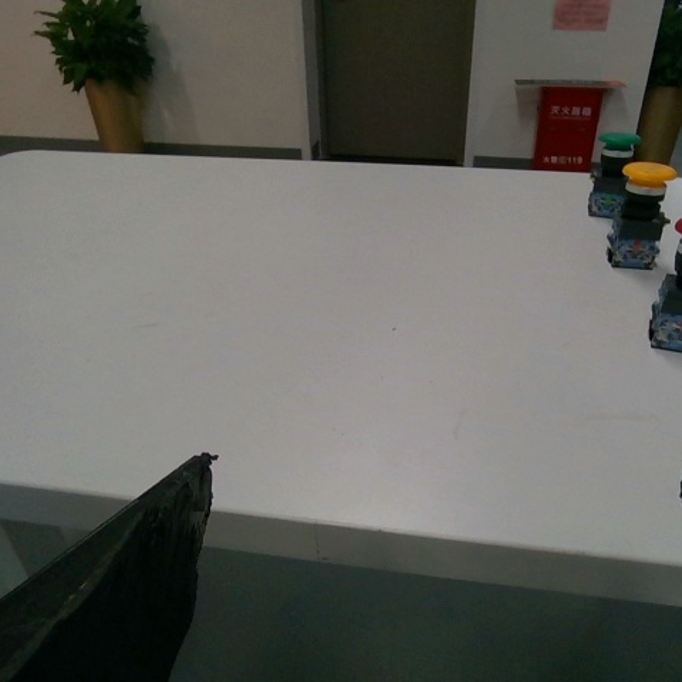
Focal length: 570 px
Q1. Check whether the yellow button sits less than 0.23 meters away from the jaw tips. (yes/no)
A1. no

